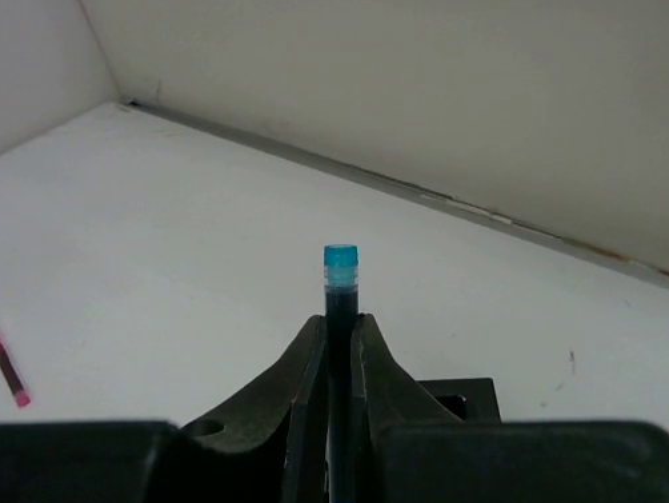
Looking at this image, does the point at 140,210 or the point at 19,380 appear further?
the point at 140,210

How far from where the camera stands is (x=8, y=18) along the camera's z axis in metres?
0.77

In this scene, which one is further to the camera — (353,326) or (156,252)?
(156,252)

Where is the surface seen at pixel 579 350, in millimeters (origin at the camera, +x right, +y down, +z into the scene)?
(200, 81, 419)

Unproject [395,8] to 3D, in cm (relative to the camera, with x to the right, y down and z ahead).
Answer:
(5.9, -23.5, 50.9)

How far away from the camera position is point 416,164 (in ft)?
2.00

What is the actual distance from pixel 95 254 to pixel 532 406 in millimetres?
479

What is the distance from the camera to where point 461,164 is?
1.867 ft

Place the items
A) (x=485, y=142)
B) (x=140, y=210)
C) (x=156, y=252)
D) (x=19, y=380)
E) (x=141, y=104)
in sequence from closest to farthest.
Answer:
1. (x=19, y=380)
2. (x=485, y=142)
3. (x=156, y=252)
4. (x=140, y=210)
5. (x=141, y=104)

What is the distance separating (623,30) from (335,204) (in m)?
0.33

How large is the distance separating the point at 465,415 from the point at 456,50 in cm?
36.5

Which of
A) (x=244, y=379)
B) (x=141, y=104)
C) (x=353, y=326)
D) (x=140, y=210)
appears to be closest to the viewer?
(x=353, y=326)

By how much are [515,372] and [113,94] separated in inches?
32.37

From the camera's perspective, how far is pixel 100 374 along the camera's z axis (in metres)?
0.47

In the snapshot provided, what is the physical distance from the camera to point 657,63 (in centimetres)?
39.3

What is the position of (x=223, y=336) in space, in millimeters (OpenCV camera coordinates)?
(-100, 77, 482)

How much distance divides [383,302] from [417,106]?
0.719ft

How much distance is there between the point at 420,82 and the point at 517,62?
4.24 inches

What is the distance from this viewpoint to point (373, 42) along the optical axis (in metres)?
0.55

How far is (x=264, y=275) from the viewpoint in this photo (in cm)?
53.8

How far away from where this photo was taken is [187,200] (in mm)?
658

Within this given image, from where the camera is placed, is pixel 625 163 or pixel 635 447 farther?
pixel 625 163

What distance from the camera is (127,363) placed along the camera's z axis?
1.552 feet
